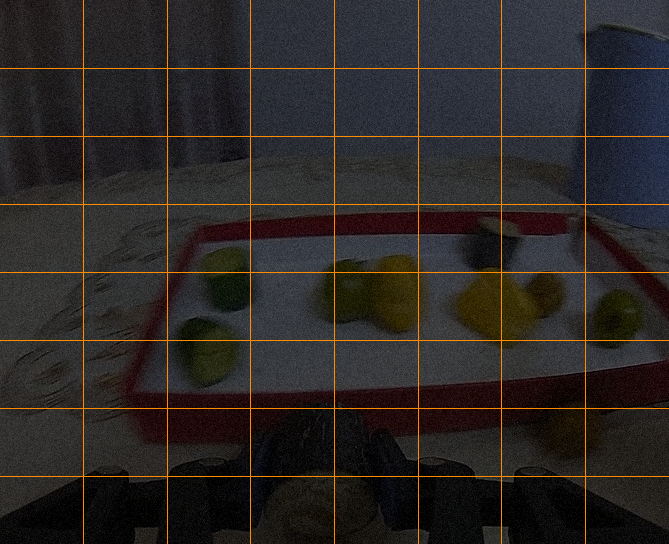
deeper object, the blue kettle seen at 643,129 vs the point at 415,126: point at 415,126
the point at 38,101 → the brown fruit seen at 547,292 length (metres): 1.016
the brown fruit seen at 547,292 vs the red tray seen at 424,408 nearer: red tray
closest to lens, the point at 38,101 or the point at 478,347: point at 478,347
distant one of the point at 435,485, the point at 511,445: point at 511,445
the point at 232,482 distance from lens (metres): 0.094
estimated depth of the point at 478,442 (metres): 0.195
